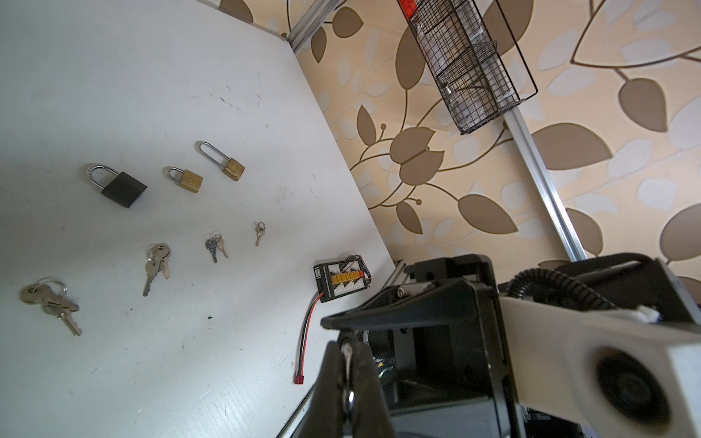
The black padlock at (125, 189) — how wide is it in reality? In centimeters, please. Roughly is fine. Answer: 3
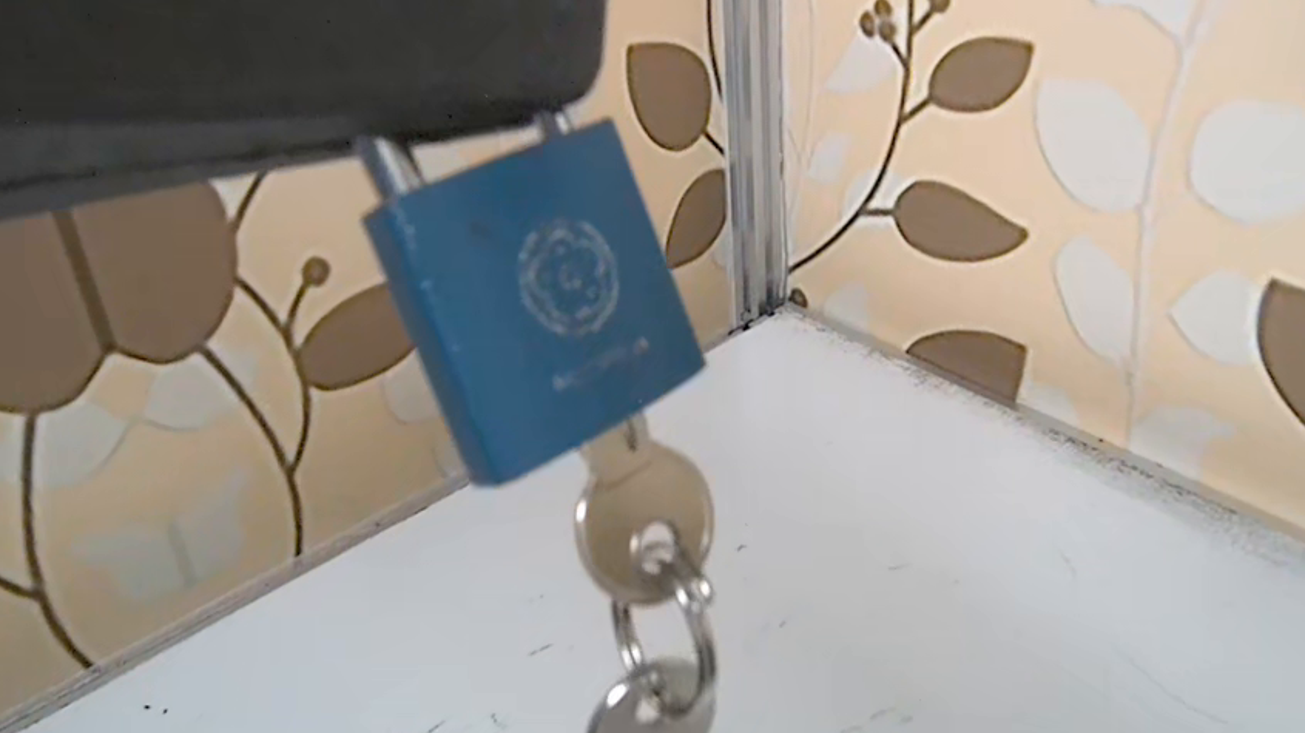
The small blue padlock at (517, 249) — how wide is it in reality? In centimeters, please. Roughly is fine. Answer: 2
